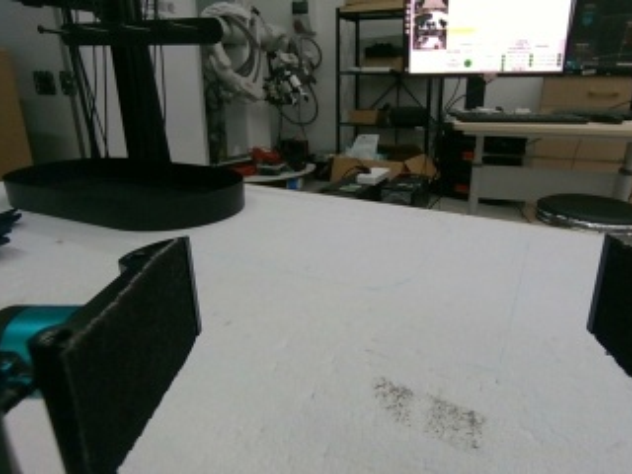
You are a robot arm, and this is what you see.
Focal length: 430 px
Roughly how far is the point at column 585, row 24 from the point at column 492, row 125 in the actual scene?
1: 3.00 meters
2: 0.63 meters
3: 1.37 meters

2

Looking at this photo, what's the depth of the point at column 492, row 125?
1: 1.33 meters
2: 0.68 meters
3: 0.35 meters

1

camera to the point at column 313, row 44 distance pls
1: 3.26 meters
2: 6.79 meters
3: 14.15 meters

1

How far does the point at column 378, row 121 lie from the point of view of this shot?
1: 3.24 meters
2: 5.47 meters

1

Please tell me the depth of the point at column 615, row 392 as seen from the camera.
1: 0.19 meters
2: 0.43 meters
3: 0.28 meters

1

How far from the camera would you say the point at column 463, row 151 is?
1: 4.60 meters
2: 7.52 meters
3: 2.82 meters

3

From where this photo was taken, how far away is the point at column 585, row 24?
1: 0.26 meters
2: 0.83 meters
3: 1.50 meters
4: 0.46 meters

3

